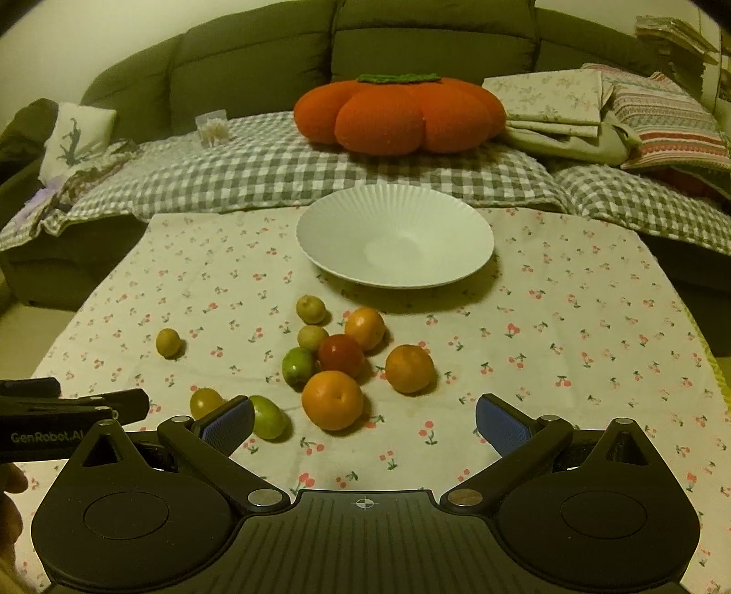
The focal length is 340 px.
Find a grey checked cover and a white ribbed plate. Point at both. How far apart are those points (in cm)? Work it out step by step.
Grey checked cover: pixel (267, 167), depth ≈ 47.2 cm
White ribbed plate: pixel (389, 236), depth ≈ 39.3 cm
Offset in the image plane ≈ 22.1 cm
Depth offset = 47.2 − 39.3 = 7.9 cm
Total distance = √(offset in the image plane² + depth offset²) = √(22.1² + 7.9²) = 23.5 cm
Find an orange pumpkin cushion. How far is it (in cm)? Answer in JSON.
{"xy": [379, 116], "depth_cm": 40.1}
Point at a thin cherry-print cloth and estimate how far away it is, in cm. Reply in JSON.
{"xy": [572, 324], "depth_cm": 28.3}
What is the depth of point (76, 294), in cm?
73.1
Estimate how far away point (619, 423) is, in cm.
7.3
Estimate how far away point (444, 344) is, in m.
0.28
